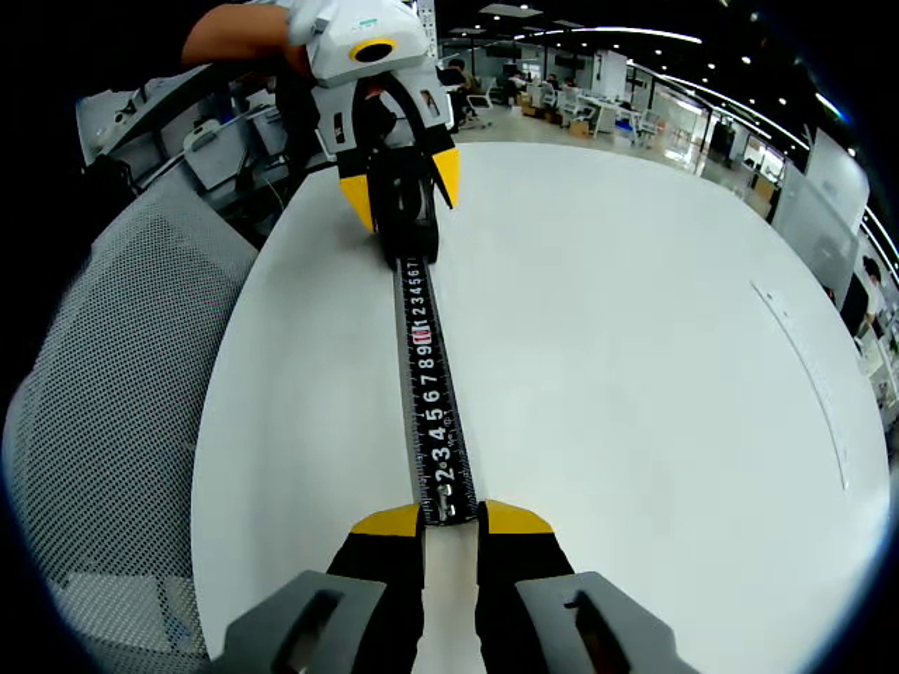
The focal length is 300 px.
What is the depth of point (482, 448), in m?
0.139
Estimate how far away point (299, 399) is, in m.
0.157
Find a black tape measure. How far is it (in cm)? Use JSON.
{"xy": [438, 443], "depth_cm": 13.4}
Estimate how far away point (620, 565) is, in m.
0.100
